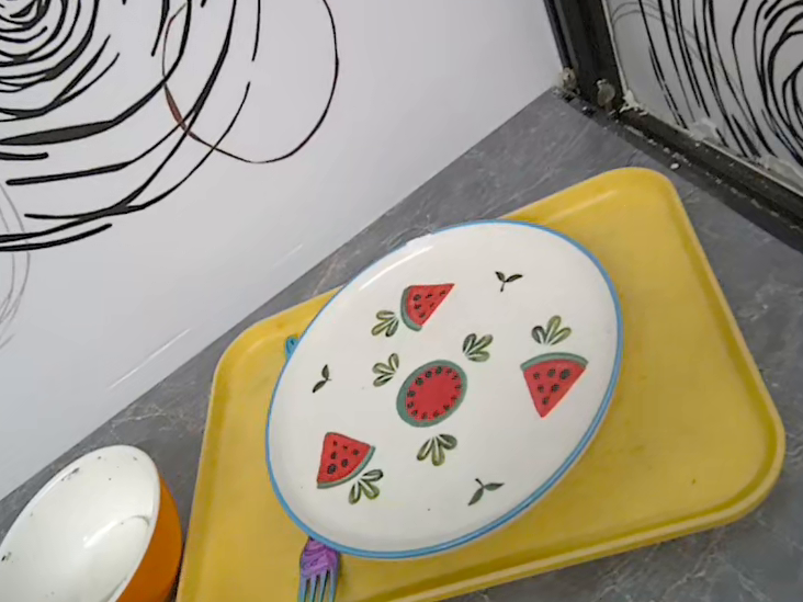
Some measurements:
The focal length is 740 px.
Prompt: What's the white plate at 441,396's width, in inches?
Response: 7.9 in.

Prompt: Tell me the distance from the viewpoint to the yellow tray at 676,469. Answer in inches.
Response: 12.7 in.

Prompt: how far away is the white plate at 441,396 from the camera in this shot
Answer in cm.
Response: 39.8 cm.

